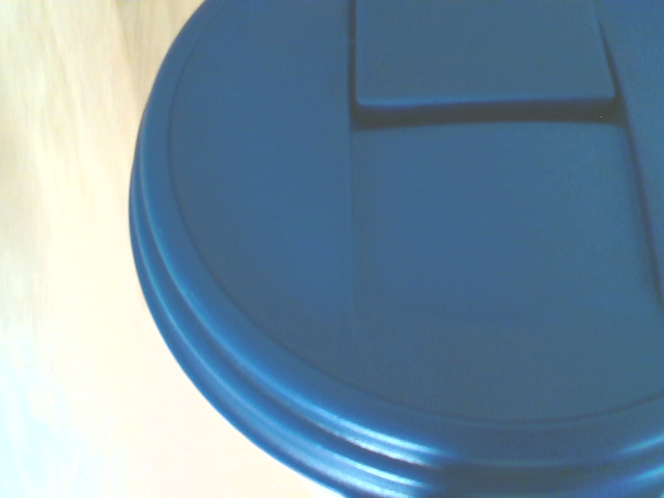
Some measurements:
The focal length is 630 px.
Prompt: How much distance lies between the spot at pixel [67, 458] and the spot at pixel [59, 208], point to point (m)? Answer in JSON.
Response: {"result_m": 0.163}

Prompt: How far does the camera sit from the spot at pixel [89, 445] (m)? Answer in JSON.
Response: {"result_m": 0.387}

Prompt: I want to know how far the spot at pixel [95, 140] is from the camera. I need it in m. Answer in JSON.
Response: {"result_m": 0.318}

Prompt: Compute the depth of the spot at pixel [67, 458] in camera coordinates. I need it in m. Answer in JSON.
Response: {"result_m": 0.388}

Prompt: If I'm looking through this camera, how far away is the spot at pixel [59, 208] (m)? Answer in JSON.
Response: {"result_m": 0.328}

Prompt: In this image, is the spot at pixel [65, 442] over 0.6 m away from the camera? Answer in JSON.
Response: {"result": false}

Prompt: What distance is the spot at pixel [36, 441] from the camera at (m)? Answer in JSON.
Response: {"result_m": 0.380}

